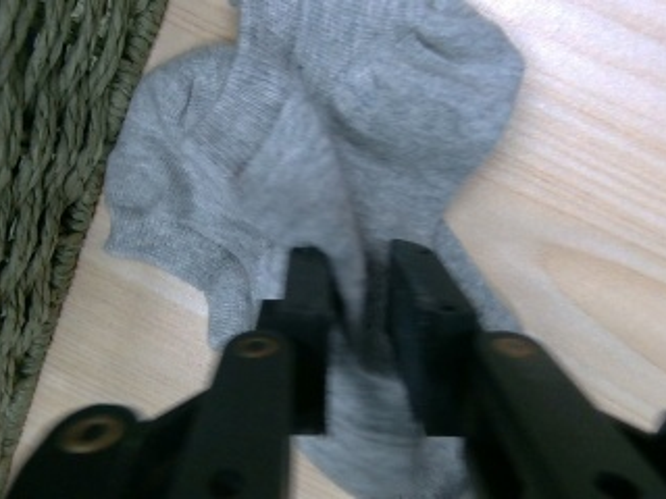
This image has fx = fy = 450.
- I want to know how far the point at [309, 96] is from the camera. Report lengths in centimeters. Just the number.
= 9.9
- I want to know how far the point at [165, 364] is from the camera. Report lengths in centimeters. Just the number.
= 15.0
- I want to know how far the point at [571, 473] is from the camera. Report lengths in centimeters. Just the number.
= 4.9
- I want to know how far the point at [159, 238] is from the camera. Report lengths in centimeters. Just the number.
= 11.9
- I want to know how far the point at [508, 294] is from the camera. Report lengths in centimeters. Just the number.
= 13.2
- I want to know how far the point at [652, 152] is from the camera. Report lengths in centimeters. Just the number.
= 11.9
